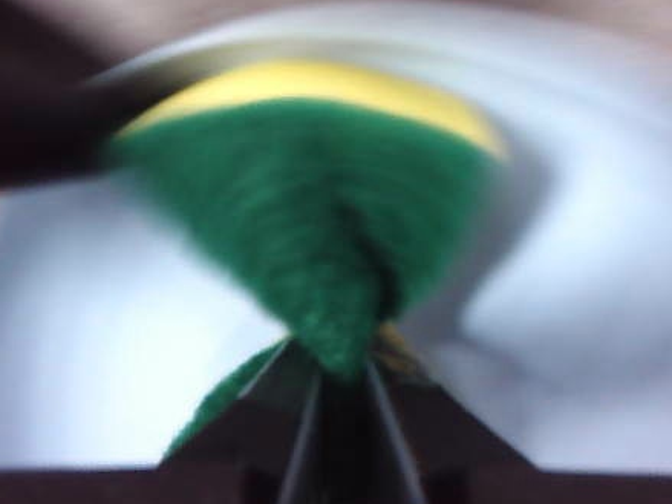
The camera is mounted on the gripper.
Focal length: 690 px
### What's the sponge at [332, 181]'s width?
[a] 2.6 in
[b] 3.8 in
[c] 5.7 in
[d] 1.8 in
a

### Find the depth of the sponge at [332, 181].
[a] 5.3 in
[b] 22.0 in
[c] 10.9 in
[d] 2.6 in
a

